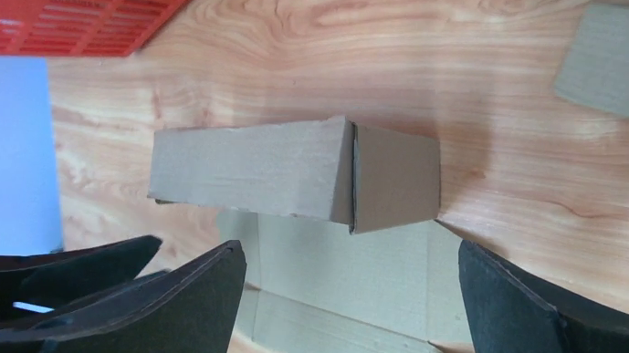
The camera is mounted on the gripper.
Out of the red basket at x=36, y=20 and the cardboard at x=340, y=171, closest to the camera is the cardboard.
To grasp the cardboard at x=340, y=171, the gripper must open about 1.8 inches.
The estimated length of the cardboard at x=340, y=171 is 7.9 inches.
